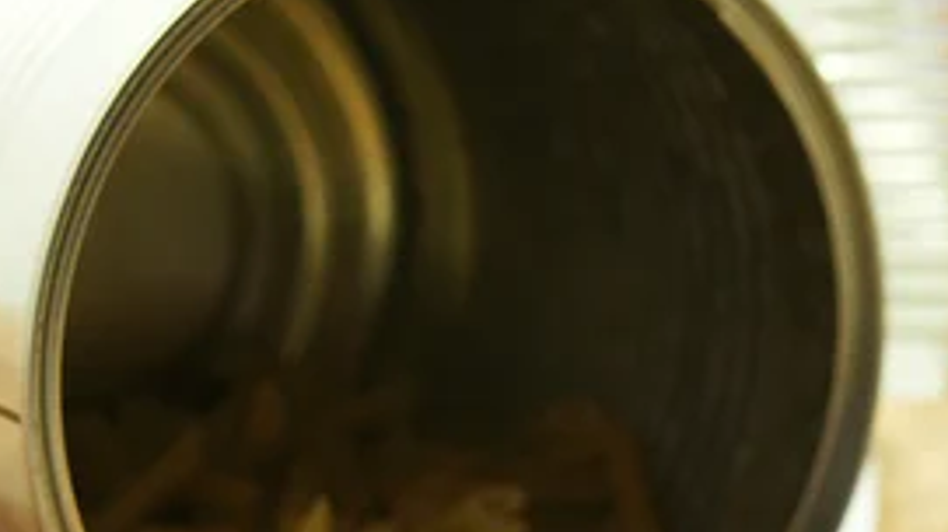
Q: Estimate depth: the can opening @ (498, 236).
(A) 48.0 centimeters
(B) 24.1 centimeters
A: A
